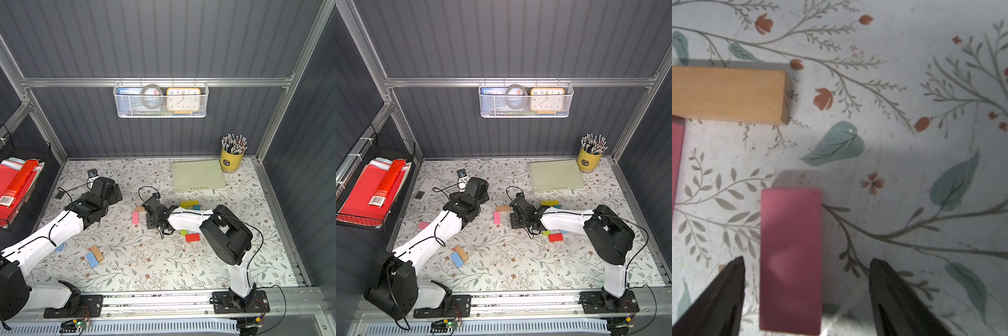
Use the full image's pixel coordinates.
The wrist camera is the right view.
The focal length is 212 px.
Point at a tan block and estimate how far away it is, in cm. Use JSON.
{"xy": [718, 95], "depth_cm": 11.0}
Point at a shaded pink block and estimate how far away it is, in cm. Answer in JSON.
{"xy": [790, 227], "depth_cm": 9.4}
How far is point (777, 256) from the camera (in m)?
0.094
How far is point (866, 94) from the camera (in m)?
0.114
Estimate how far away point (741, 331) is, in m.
0.080
